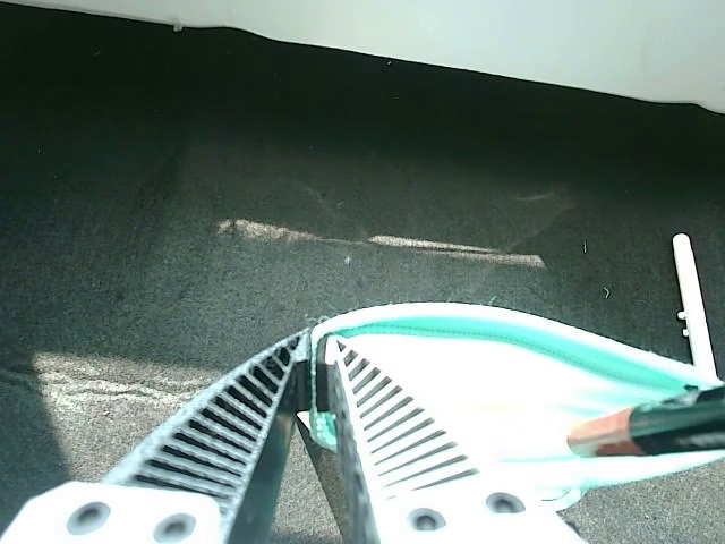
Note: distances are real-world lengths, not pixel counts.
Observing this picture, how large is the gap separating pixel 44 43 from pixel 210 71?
0.123m

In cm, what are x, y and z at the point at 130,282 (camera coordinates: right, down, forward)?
(-14.3, 0.5, 31.5)

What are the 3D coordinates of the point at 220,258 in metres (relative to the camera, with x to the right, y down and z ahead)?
(-0.090, -0.010, 0.322)

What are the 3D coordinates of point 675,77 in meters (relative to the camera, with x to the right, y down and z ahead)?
(0.221, -0.139, 0.362)

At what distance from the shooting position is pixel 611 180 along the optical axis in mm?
350

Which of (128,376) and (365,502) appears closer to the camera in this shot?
(365,502)

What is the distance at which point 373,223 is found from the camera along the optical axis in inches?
13.13

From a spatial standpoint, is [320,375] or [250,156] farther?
[250,156]

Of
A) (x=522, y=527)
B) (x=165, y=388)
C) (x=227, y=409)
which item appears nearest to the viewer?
(x=522, y=527)

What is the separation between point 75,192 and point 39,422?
0.143m

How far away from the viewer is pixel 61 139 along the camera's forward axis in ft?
1.129

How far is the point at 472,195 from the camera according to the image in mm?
343

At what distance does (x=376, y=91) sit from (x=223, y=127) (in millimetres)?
110

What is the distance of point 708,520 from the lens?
284 millimetres

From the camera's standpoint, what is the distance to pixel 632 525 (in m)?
0.282

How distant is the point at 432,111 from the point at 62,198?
253mm

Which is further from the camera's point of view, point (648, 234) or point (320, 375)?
point (648, 234)

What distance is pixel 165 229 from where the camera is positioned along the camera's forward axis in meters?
0.327

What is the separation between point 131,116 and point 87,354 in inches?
6.44

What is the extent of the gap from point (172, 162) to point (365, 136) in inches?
5.14

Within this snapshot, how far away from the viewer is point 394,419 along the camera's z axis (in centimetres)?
10.9

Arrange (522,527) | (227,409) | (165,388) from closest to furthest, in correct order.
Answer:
(522,527) → (227,409) → (165,388)

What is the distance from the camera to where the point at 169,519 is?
72 mm
